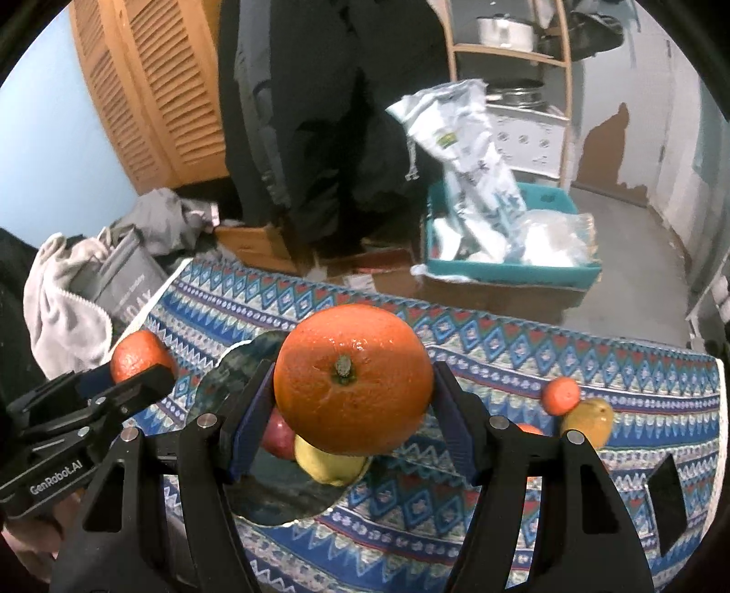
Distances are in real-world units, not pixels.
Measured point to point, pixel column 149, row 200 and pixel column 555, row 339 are 109.0 cm apart.
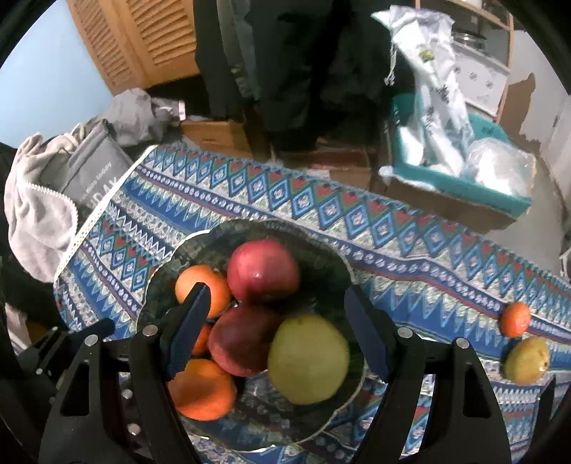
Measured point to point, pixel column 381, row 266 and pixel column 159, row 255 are 30.8 cm apart.
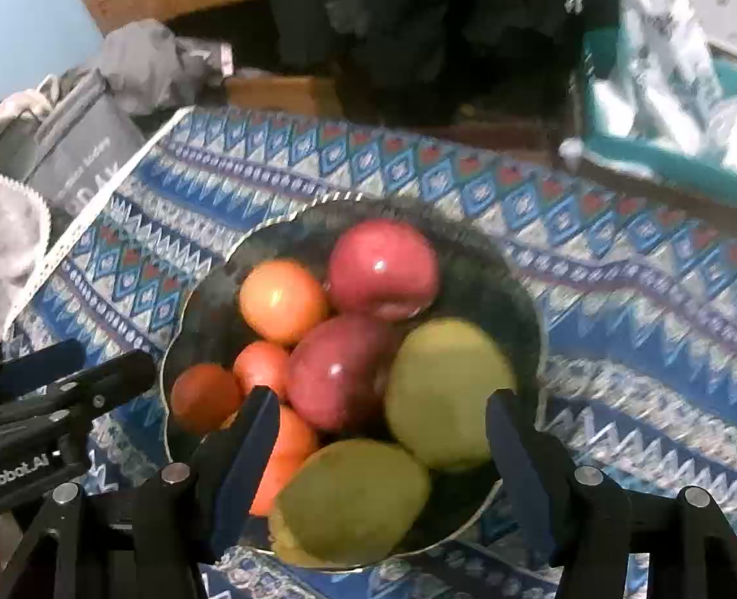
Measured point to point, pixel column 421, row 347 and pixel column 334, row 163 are 22.6 cm apart.
